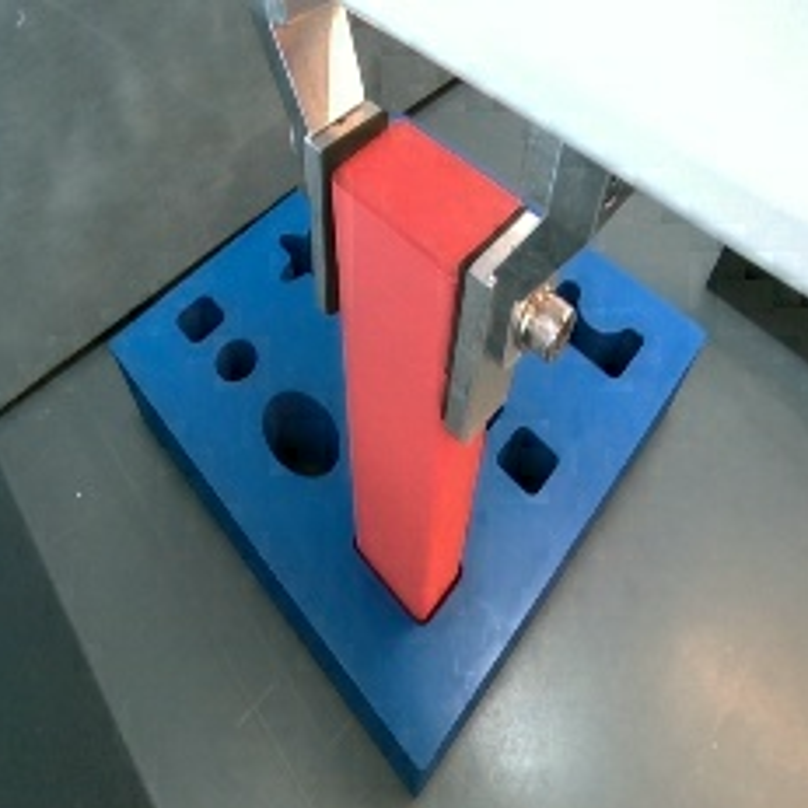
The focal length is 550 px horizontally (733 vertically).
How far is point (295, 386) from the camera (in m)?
0.281
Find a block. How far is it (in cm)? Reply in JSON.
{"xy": [410, 211], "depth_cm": 12.4}
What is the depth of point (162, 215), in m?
0.377
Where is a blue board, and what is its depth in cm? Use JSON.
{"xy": [208, 365], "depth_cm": 28.8}
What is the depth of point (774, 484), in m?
0.307
